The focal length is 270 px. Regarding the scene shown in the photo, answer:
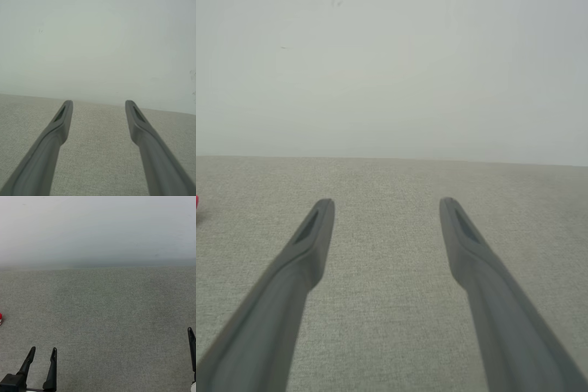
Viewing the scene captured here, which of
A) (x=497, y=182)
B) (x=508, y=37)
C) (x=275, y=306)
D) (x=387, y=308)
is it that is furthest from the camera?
(x=508, y=37)

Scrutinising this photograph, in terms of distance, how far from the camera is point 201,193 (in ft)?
1.102

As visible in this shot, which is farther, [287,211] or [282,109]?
[282,109]

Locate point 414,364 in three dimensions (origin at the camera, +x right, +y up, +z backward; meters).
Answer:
(0.016, -0.121, -0.193)

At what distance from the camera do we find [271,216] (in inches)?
12.03

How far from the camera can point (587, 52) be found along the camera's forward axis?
2.111 ft

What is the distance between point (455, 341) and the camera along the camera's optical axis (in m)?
0.208

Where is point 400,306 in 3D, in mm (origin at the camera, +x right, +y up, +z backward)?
(7, -93, -226)

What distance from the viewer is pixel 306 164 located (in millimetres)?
441

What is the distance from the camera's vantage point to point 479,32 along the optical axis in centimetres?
58.1

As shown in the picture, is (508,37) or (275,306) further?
(508,37)

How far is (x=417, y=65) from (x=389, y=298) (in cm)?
53.6

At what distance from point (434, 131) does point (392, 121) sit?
4.58 inches

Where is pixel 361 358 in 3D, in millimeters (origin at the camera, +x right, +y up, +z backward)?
(-22, -116, -192)

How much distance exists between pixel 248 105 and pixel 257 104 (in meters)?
0.020

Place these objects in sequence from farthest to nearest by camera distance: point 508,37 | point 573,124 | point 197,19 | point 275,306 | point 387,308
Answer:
point 573,124
point 508,37
point 197,19
point 387,308
point 275,306

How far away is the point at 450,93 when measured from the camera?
643mm

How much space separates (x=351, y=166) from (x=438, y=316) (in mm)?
291

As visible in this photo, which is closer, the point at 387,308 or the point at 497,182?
the point at 387,308

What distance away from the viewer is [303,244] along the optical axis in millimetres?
81

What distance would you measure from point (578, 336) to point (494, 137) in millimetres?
591

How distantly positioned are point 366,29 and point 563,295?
57.7cm

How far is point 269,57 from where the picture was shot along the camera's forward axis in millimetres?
547
